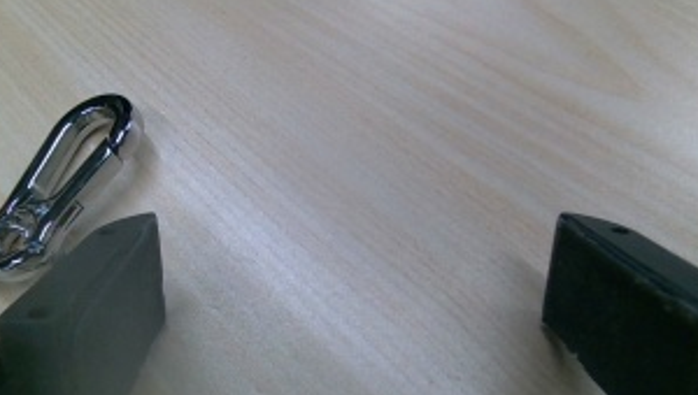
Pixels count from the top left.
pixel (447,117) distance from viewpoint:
13 centimeters
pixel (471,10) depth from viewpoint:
15 centimeters
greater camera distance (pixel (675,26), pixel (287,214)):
pixel (675,26)
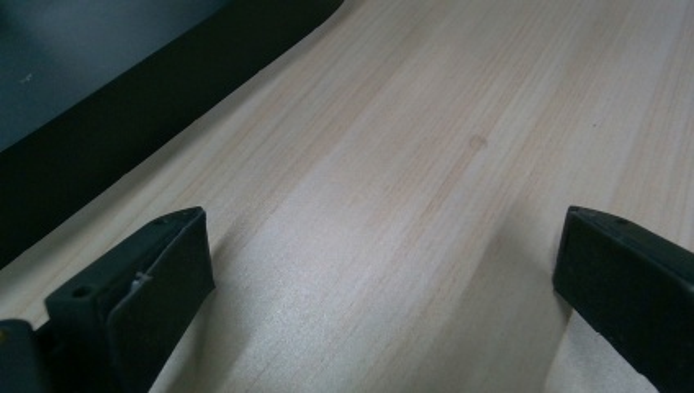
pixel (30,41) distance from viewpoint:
13 centimeters
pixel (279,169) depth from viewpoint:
11 centimeters
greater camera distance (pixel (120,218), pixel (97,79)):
pixel (97,79)
